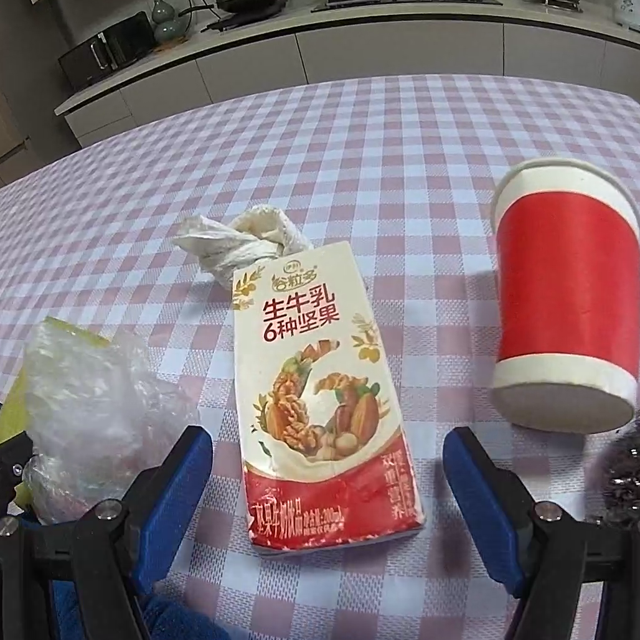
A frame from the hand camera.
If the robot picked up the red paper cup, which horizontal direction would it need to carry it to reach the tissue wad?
left

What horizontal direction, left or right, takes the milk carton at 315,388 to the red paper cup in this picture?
right

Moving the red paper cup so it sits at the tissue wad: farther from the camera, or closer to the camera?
farther

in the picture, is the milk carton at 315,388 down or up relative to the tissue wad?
down

